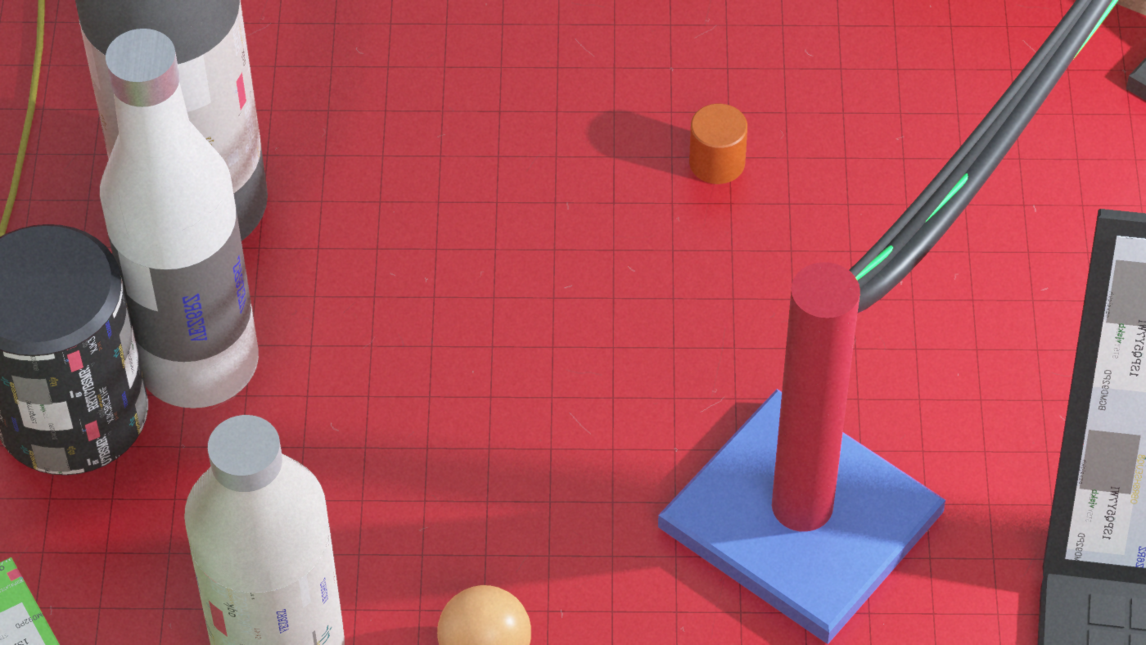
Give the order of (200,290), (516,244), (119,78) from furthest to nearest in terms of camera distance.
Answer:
(516,244) > (200,290) > (119,78)

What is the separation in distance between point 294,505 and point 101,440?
18.9 cm

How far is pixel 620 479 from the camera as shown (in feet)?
4.769

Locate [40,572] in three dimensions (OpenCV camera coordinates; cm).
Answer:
(-25.1, 11.8, 142.6)

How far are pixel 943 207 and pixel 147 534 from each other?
407mm

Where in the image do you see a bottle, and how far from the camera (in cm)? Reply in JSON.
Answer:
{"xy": [262, 543], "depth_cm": 128.0}

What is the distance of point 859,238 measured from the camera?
60.44 inches

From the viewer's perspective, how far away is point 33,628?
1339 millimetres

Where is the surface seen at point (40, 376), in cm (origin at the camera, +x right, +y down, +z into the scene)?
(-24.3, 2.5, 138.3)

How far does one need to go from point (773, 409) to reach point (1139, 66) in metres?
0.292

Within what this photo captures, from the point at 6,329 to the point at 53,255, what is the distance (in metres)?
0.045

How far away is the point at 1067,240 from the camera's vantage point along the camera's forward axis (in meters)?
1.534

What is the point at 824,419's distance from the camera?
4.400 feet

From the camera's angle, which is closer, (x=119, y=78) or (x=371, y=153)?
(x=119, y=78)

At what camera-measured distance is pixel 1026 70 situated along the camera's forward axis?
1.344 m

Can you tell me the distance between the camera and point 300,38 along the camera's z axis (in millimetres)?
1614

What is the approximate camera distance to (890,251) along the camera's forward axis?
52.09 inches

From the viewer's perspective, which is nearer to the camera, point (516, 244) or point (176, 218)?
point (176, 218)
